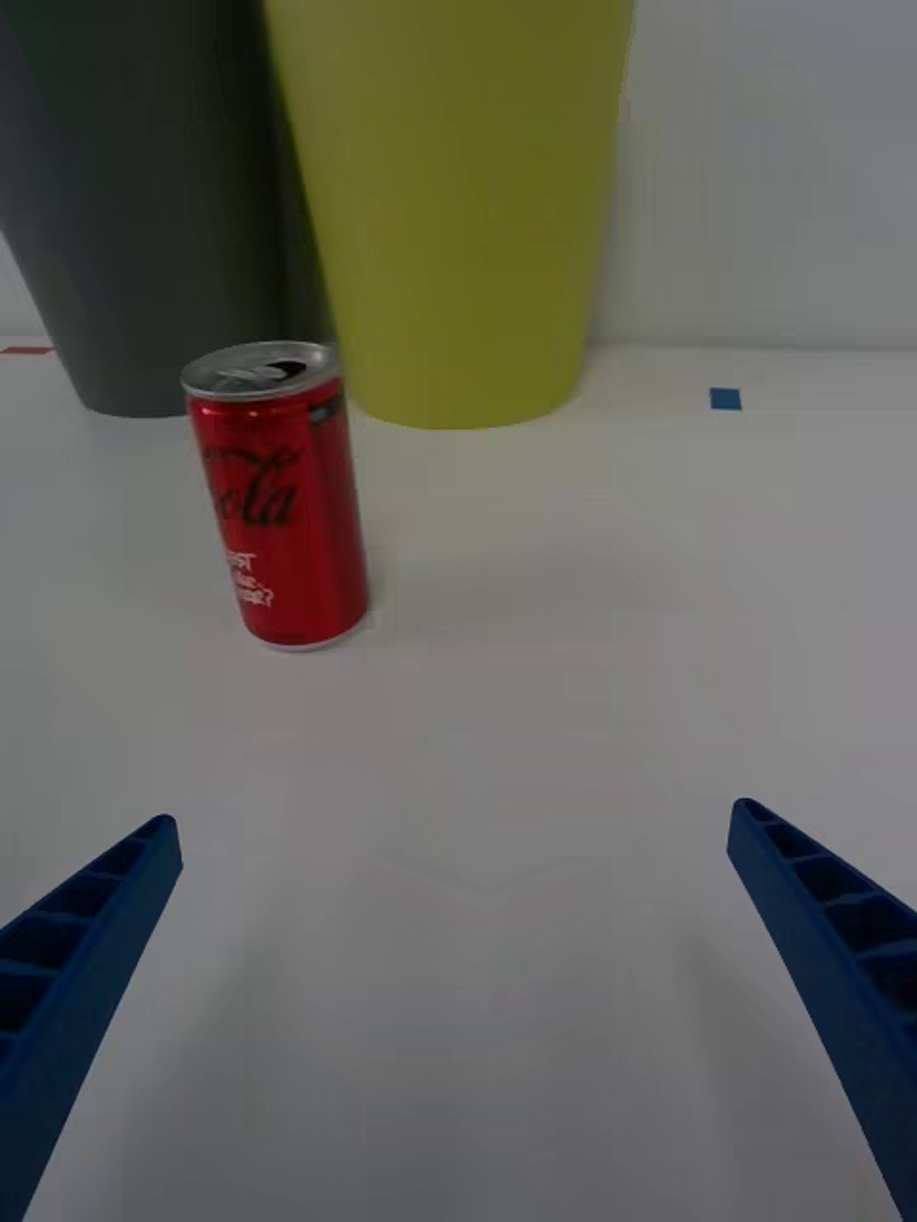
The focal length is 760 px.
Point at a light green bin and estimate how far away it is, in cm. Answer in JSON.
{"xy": [449, 193], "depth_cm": 37.0}
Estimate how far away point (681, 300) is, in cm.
54.9
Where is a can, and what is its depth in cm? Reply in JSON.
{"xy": [277, 499], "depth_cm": 24.7}
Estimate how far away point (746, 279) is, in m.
0.533
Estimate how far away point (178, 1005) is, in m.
0.182
